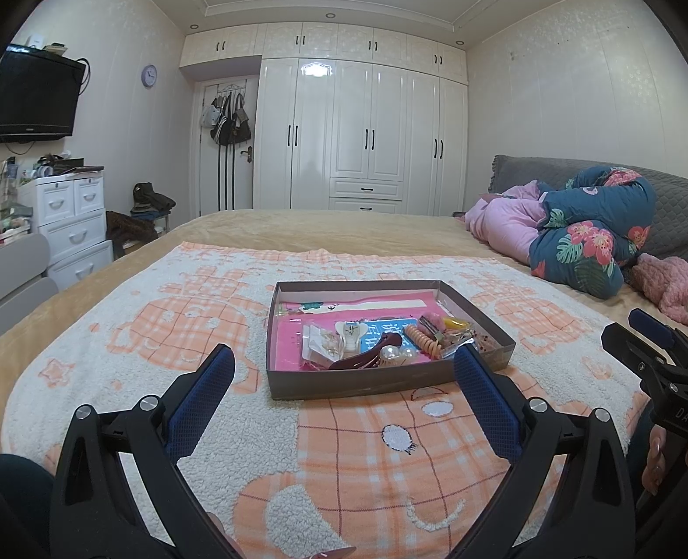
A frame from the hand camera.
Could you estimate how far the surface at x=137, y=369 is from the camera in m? About 0.24m from the camera.
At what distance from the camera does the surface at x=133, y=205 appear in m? The surface at x=133, y=205 sits about 1.77m away.
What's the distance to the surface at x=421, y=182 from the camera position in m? Close to 2.75m.
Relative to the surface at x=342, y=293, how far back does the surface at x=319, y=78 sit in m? Estimated 1.75m.
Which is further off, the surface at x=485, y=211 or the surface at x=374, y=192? That would be the surface at x=374, y=192.
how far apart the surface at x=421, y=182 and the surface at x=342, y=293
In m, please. ~2.67m
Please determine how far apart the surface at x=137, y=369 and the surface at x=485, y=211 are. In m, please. Estimated: 1.23m.
